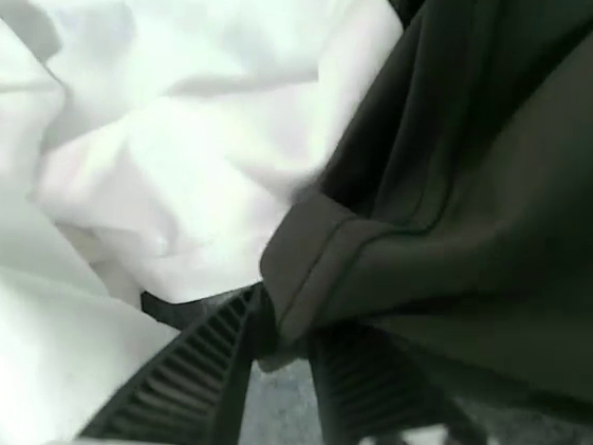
> Looking at this photo, would you say the point at 433,34 is nearer to the camera than the point at 123,56? (Y/N)
Y
> camera to the point at 422,375 distance pls
In cm, please. Round it.
10
> What depth does the camera see the point at 309,381 at (cm)? Round it.
16
> At what distance from the camera does the point at 36,289 appear (cm)? Round it.
11
> So which is further, the point at 349,93 or the point at 255,442?
point at 255,442
> If you stretched a string from the point at 433,34 straight to the point at 422,375, how long would it be (cm)? Round it.
8
